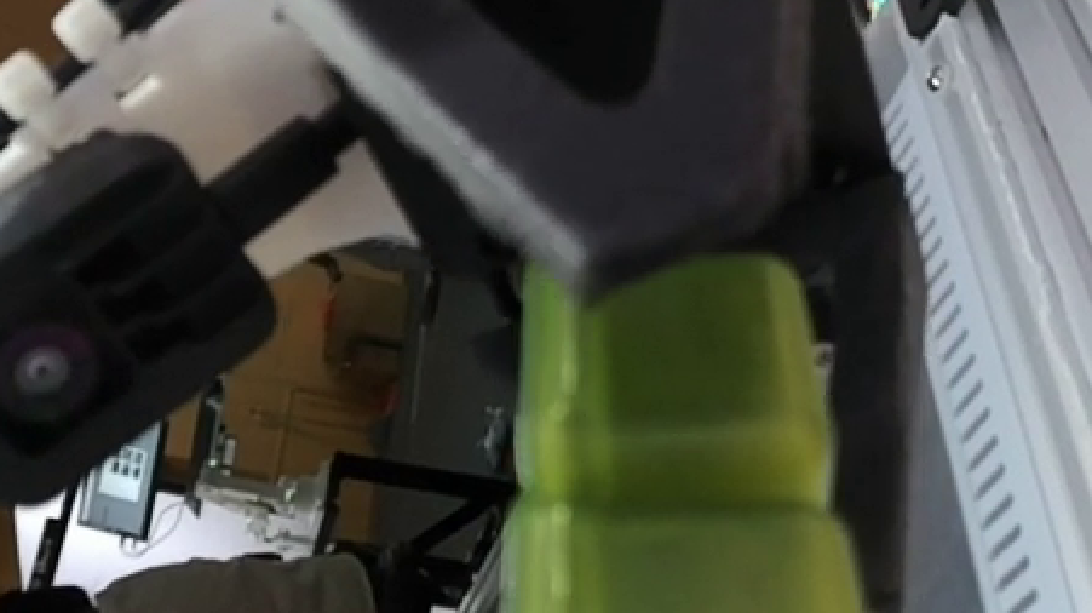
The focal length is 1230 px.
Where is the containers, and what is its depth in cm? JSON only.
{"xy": [679, 592], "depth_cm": 8.0}
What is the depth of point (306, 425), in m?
5.674
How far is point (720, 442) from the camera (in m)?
0.088
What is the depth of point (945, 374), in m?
0.417
